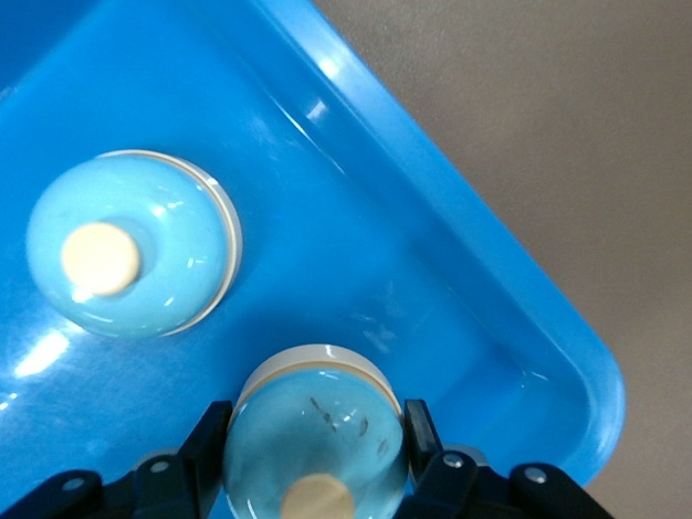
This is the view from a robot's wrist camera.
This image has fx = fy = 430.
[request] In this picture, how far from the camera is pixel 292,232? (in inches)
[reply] 6.4 inches.
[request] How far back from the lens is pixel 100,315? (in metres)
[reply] 0.116 metres.
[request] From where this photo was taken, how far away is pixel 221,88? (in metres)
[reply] 0.150 metres.
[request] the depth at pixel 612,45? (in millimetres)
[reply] 167 millimetres.
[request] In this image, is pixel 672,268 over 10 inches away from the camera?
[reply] Nope.
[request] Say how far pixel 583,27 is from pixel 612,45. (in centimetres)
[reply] 1.5 centimetres.
